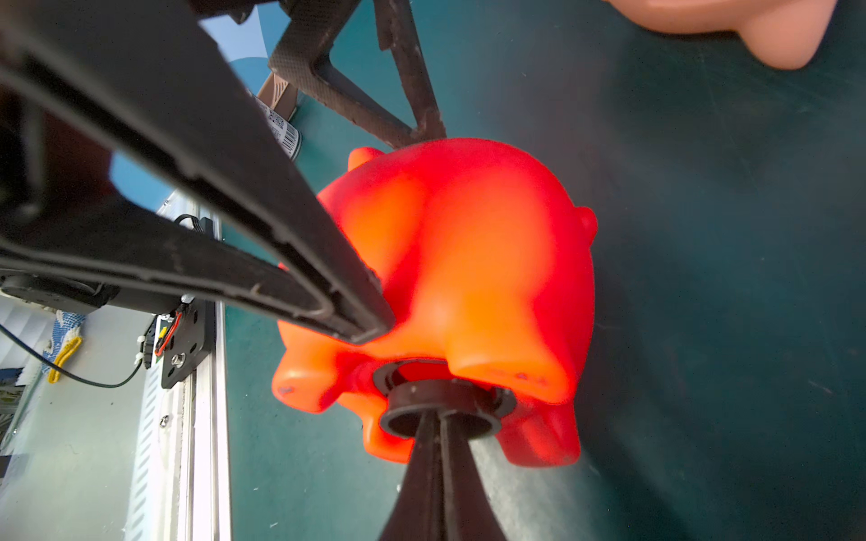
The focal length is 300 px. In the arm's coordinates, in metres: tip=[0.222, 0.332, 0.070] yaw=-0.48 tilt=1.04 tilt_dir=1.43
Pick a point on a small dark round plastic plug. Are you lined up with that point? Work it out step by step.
Small dark round plastic plug: at (473, 421)
Going straight down, the gripper lands at: (496, 432)
Offset right in the image ~ 0.012 m (measured parallel to the ground, though from here the point appears left of the landing spot)
Offset up in the image ~ 0.003 m
Image right, in the arm's axes = (cos(yaw), sin(yaw)) = (cos(-0.48), sin(-0.48)) = (0.887, -0.462)
Image up, in the arm's axes = (-sin(yaw), cos(yaw)) = (0.462, 0.887)
Move = offset right * image right + offset up * image up = 0.012 * (0.887, -0.462) + 0.003 * (0.462, 0.887) = (0.012, -0.003) m
New position = tip + move = (0.222, 0.332) + (0.012, -0.003) = (0.234, 0.329) m
Distance to move = sqrt(0.012**2 + (-0.003)**2) = 0.012 m
Lined up (within 0.02 m)? 0.012 < 0.02, so yes
